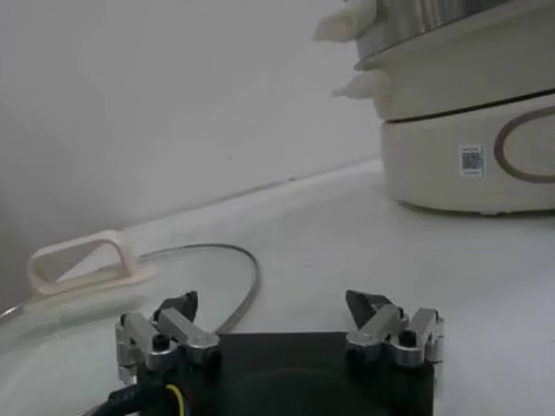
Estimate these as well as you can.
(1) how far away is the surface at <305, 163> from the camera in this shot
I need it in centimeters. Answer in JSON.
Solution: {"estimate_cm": 72.4}
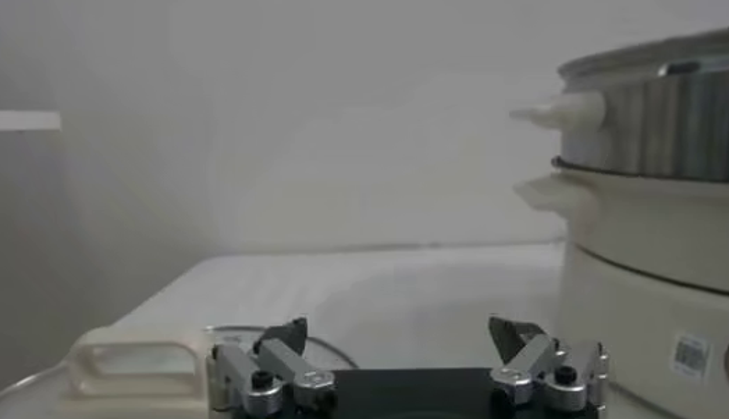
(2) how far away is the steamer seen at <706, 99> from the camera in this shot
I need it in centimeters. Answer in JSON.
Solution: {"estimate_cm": 21.7}
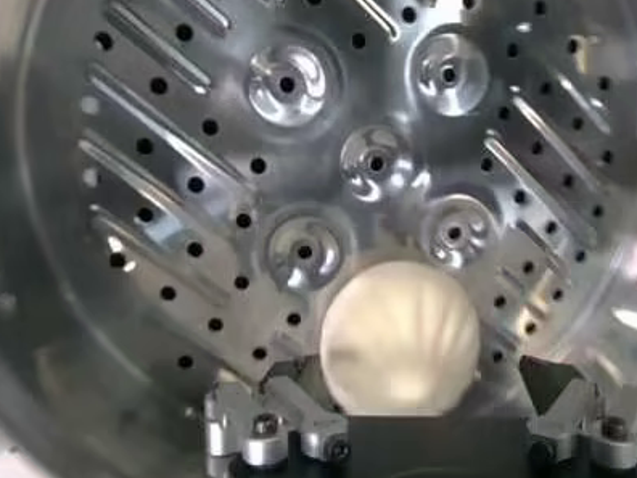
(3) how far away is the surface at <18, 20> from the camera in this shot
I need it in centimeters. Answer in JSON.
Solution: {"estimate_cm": 20.1}
